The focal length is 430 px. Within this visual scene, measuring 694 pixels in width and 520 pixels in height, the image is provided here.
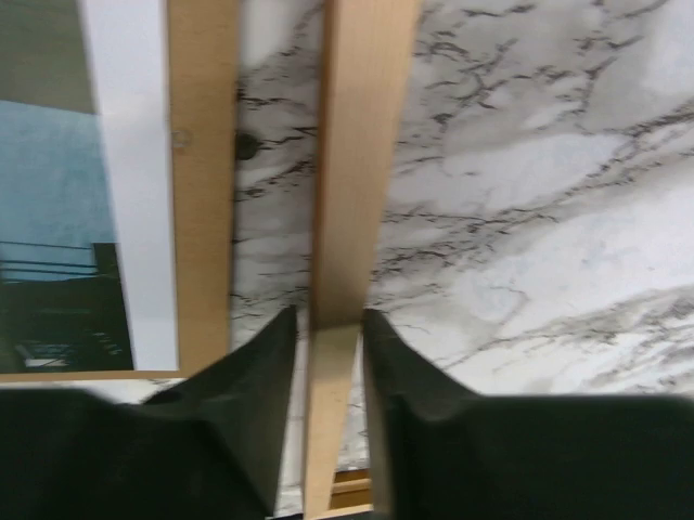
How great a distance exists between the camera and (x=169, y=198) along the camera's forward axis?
0.112m

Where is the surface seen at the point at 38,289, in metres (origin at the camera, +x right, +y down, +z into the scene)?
(-0.093, 0.007, 0.125)

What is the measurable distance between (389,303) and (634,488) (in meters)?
0.133

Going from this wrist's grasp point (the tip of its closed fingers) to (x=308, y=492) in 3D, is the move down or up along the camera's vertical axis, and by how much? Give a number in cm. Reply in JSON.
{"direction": "down", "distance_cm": 10.1}

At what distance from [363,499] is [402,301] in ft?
0.572

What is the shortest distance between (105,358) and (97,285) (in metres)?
0.038

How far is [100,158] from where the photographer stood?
10.1cm

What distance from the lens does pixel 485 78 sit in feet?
0.348

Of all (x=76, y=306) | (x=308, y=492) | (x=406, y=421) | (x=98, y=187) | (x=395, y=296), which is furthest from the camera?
(x=308, y=492)

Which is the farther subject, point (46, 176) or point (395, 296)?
point (395, 296)

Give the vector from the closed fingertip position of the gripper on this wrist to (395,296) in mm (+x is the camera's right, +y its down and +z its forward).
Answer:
(23, -7, 11)

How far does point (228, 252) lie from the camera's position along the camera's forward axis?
0.130m

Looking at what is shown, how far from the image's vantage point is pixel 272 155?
11.1cm

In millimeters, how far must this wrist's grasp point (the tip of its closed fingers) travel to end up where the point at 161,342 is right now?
63

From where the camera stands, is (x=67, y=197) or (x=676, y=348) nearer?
(x=67, y=197)

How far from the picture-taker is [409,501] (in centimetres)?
6.3

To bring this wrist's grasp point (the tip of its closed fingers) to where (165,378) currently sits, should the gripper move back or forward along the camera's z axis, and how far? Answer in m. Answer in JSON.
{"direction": "forward", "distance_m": 0.022}

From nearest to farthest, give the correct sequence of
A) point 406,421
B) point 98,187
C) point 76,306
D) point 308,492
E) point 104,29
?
point 406,421 < point 104,29 < point 98,187 < point 76,306 < point 308,492

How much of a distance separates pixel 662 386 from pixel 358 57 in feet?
0.978

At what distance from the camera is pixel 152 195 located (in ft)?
0.363

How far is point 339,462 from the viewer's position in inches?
10.45

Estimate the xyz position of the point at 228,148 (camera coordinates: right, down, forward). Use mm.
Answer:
(-30, -29, 106)

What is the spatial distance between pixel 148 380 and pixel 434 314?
0.119 meters

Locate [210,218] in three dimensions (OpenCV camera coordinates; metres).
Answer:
(-0.039, -0.013, 0.119)

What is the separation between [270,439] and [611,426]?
0.228 feet

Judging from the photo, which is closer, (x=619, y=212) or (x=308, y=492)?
(x=619, y=212)

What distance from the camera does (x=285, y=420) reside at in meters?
0.112
